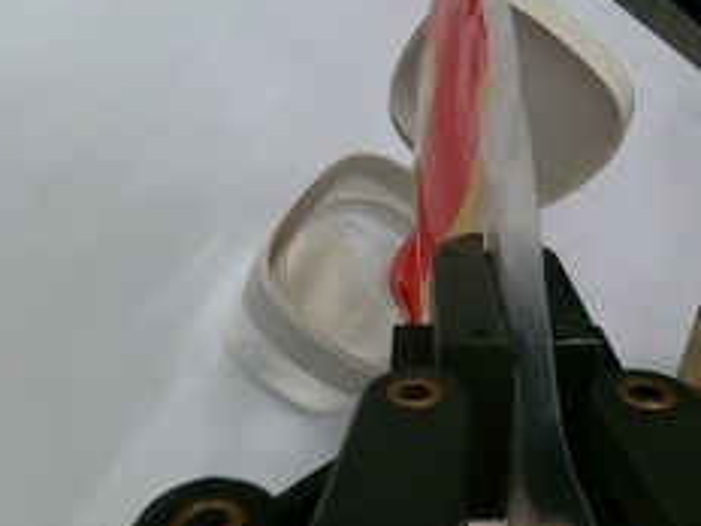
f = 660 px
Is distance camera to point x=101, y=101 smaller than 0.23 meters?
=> no
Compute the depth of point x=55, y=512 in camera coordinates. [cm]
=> 26.8 centimeters
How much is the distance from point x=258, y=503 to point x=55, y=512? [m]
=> 0.243 meters
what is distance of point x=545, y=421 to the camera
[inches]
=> 3.1 inches
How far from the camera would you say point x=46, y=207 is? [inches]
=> 12.1 inches
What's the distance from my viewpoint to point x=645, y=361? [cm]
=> 36.7 centimeters
